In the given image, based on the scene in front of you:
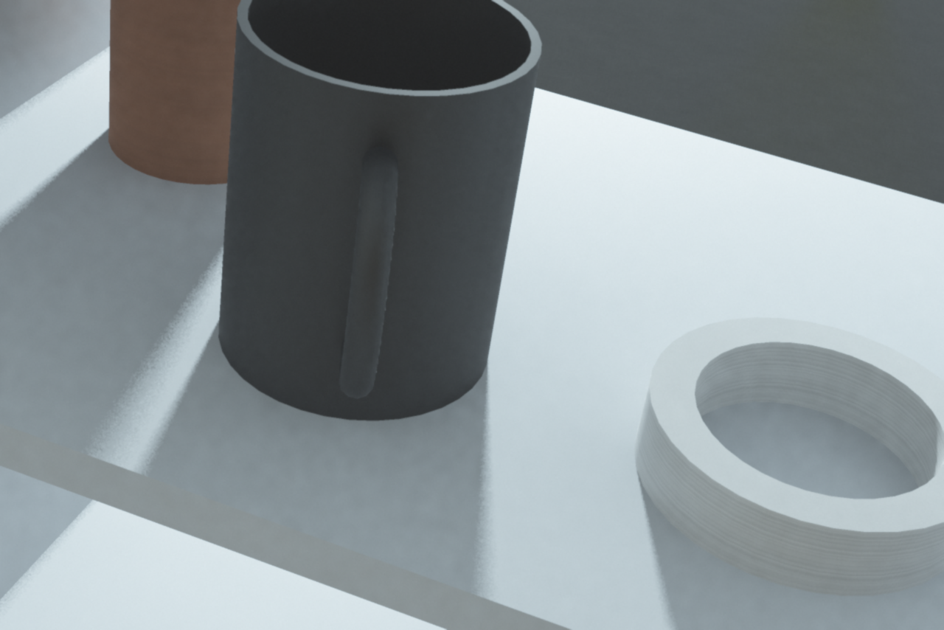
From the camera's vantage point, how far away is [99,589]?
2.463 feet

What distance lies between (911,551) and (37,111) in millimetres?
368

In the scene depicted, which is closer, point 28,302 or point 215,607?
point 28,302

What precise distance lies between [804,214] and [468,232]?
0.716 ft

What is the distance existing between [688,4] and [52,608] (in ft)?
8.640

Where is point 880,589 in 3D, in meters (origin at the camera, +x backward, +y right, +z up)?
(-0.453, 0.115, -0.077)

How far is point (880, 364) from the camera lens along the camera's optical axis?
509 millimetres

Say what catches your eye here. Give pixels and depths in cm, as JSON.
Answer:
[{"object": "mug", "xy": [379, 150], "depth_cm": 43.2}]

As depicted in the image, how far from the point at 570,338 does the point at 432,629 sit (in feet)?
0.866

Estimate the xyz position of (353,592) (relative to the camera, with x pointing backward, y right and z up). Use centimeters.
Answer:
(-44.8, -3.3, -7.7)

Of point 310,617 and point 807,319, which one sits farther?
point 310,617

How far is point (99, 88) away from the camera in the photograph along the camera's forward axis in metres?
0.644

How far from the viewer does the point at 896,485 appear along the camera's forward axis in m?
0.498

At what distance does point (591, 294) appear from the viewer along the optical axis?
22.26 inches

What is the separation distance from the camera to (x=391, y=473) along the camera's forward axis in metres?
0.470

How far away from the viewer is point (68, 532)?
2.555 feet

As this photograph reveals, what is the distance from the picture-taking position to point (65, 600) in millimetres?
742

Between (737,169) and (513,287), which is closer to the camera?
(513,287)
